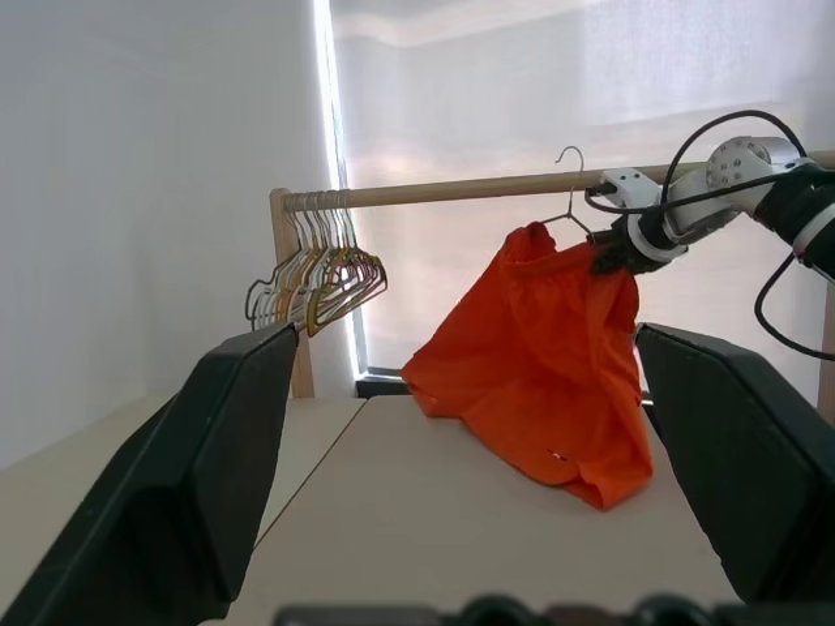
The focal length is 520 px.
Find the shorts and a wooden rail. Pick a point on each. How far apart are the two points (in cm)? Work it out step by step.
Shorts: pixel (548, 367), depth ~ 65.5 cm
Wooden rail: pixel (457, 192), depth ~ 76.4 cm
Gap in the image plane ~ 27.1 cm
Depth gap = 76.4 - 65.5 = 10.9 cm
Straight-line distance = sqrt(gap in the image plane**2 + depth gap**2) = sqrt(27.1**2 + 10.9**2) = 29.2 cm
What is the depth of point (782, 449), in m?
0.06
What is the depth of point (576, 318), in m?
0.64
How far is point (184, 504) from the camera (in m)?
0.06
